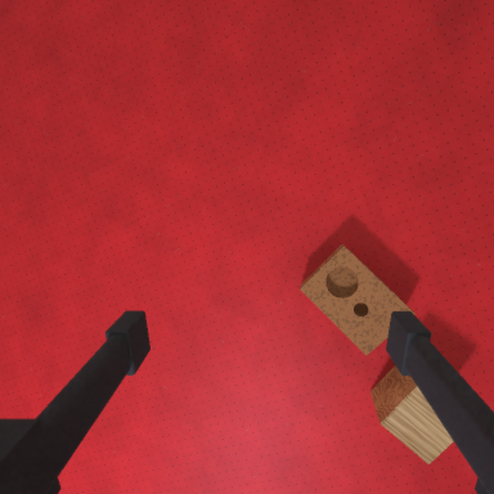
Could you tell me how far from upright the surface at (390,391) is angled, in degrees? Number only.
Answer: 0
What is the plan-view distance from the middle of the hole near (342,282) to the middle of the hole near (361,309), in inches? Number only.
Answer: 1
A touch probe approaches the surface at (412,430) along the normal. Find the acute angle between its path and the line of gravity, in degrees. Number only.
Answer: 0
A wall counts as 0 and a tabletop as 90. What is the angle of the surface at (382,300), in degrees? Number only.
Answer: 90
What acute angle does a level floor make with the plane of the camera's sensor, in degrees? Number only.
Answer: 16
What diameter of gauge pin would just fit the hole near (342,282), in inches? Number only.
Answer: 1
